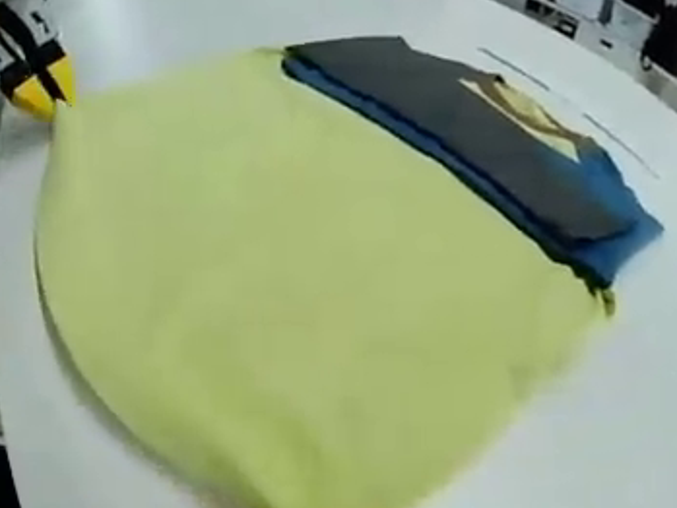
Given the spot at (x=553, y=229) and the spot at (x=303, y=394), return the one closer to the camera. the spot at (x=303, y=394)
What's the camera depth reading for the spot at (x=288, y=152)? 23.6 centimetres
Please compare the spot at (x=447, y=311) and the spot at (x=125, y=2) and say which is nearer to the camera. the spot at (x=447, y=311)
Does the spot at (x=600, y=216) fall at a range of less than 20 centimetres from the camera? nope
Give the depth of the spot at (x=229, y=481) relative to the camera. 11.2 centimetres
